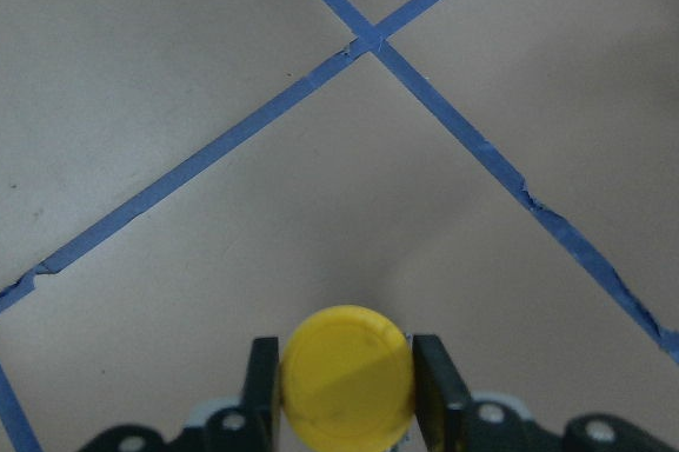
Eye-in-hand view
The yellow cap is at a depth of 14.9 cm.
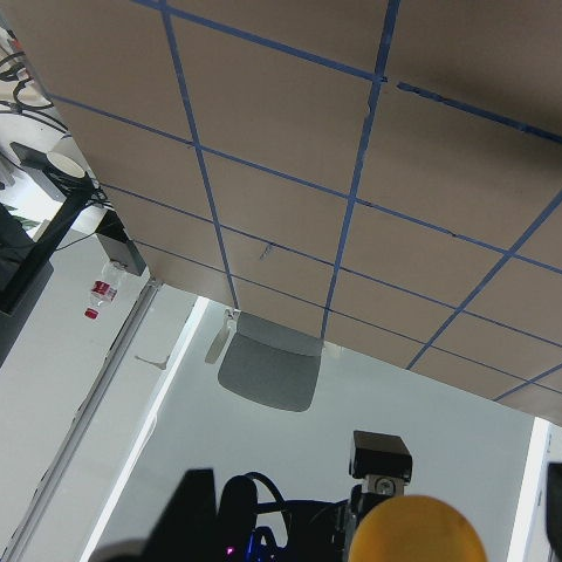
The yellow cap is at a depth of 18.2 cm.
